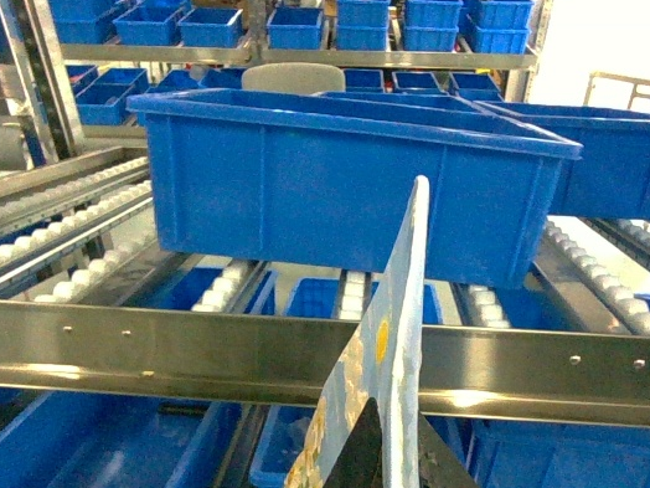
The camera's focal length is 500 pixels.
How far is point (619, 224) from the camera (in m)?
0.88
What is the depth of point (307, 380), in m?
0.48
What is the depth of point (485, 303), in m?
0.56
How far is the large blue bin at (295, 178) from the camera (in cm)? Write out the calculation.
Real size ~ 43.3 cm
Edges: (151, 163), (547, 206)
Size in pixels = sqrt((547 - 151)**2 + (206 - 163)**2) = 398 px
Distance = focal length * real size / size in pixels = 500 * 43.3 / 398 = 54.4 cm
